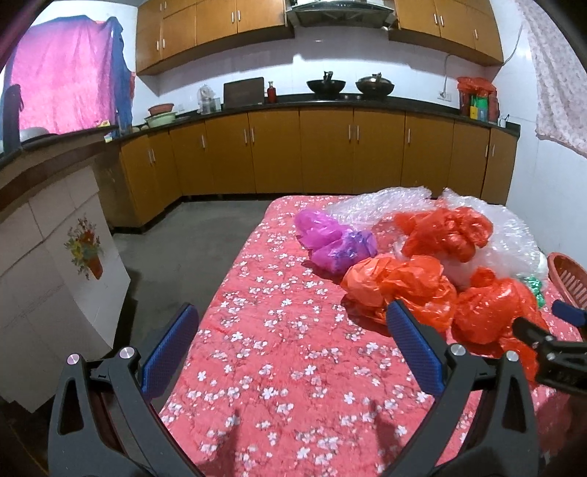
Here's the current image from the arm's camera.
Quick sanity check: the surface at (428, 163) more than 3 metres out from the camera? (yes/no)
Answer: No.
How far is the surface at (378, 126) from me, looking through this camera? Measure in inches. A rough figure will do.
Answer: 53 inches.
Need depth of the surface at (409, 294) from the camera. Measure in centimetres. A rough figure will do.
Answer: 17 centimetres.
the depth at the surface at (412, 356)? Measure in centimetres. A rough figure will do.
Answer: 8 centimetres.
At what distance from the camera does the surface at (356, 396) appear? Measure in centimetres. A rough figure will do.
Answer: 14 centimetres.
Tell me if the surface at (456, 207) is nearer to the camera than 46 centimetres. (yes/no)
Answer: Yes.
